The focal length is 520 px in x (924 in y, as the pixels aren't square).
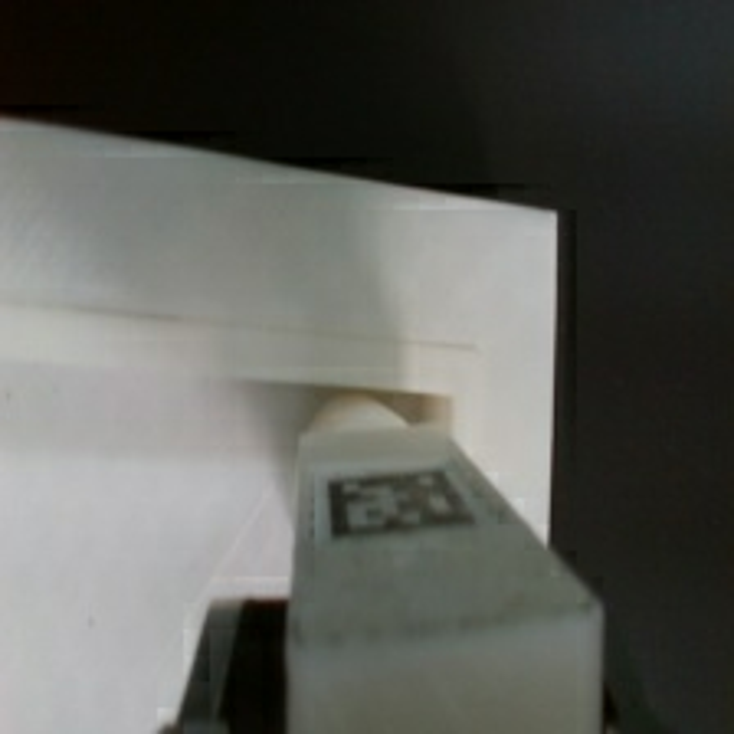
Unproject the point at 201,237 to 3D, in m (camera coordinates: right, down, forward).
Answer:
(-0.035, -0.014, 0.107)

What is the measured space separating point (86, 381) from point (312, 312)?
60 millimetres

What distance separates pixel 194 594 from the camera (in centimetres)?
13.6

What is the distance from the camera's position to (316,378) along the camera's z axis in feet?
0.376

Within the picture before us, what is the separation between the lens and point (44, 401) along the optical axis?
126mm

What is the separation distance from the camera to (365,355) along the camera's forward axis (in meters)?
0.116

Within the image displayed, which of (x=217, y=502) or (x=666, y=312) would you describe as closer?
(x=217, y=502)

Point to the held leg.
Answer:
[407,542]

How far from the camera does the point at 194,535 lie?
0.135 metres

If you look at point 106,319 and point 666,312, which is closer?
point 106,319

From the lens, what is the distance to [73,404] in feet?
0.420

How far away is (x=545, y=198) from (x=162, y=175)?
10.8 cm

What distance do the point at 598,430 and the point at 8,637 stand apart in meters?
0.166

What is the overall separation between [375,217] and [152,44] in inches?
2.51

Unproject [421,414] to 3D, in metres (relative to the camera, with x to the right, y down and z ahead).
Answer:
(0.012, 0.007, 0.123)

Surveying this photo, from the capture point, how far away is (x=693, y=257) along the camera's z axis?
0.554 feet

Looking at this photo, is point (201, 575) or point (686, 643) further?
point (686, 643)

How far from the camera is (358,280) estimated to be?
115mm
